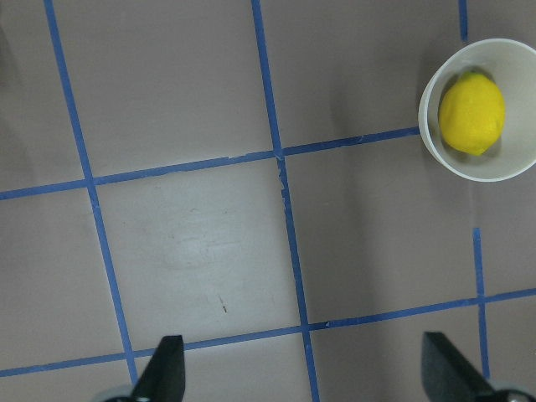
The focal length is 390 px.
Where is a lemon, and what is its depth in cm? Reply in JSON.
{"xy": [471, 110], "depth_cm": 43.0}
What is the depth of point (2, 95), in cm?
46.6
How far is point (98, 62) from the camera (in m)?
0.463
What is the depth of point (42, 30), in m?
0.456
